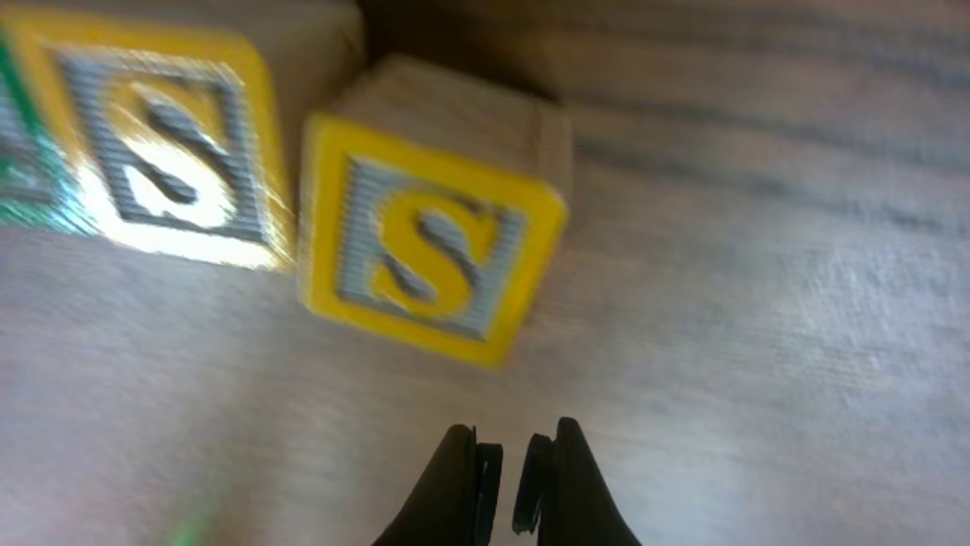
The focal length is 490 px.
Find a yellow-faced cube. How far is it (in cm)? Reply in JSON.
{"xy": [440, 152], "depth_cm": 5.6}
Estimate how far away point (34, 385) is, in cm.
15.2
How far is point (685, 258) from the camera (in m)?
0.093
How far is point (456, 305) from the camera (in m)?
0.068
